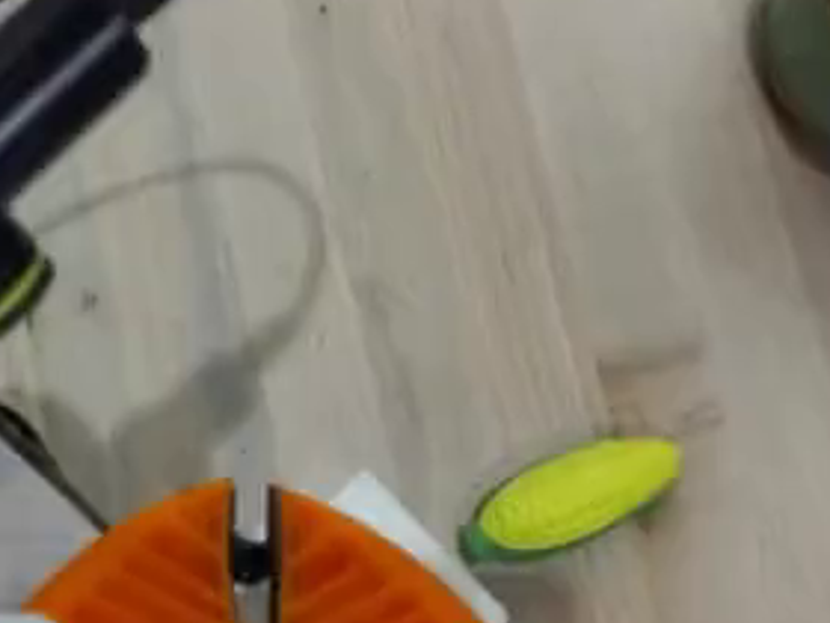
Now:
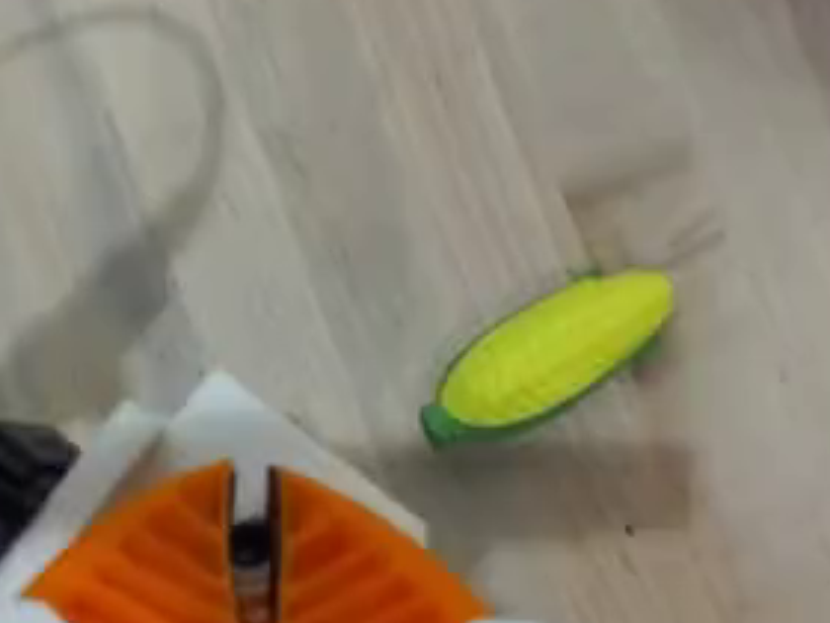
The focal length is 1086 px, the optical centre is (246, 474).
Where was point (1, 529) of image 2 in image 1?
hidden
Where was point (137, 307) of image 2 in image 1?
[228, 409]
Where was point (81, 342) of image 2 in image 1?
[176, 431]
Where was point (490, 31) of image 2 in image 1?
[551, 226]
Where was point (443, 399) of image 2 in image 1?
[479, 520]
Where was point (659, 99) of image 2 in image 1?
[682, 301]
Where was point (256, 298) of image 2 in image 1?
[330, 415]
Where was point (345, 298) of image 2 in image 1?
[405, 425]
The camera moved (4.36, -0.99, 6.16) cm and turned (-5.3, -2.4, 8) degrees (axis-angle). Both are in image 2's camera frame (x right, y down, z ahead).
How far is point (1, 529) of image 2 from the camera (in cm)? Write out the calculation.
Same point in image 1: hidden, so can't triangulate
Depth ≈ 19.4 cm
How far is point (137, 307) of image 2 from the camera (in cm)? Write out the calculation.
Same point in image 1: (228, 409)
Lens distortion: small
Without the rotation = (228, 409) rotated by (5.3, 2.4, -8) degrees = (257, 308)
Disparity in x = 257 - 137 = 120 px
Pixels from centre = 257 - 246 = 11 px
Depth = (focal length · move right - pixels from centre · move ahead) / disparity = (1086 · 4.36 - 11 · 6.16) / 120 = (4734.96 - 67.76) / 120 = 4667.2 / 120 = 38.9 cm
